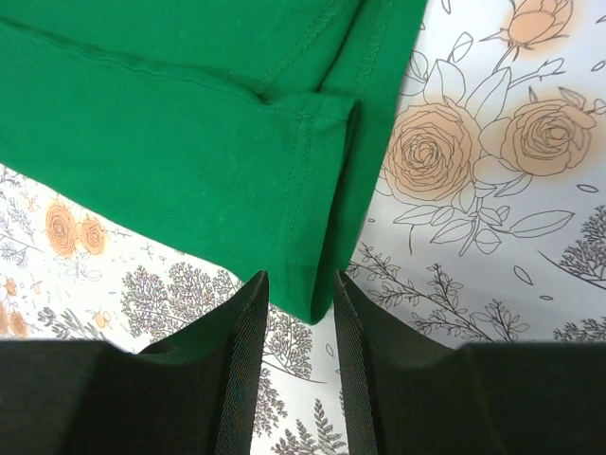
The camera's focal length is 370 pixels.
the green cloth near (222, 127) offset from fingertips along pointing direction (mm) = 77
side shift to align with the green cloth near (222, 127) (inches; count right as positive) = -1.6
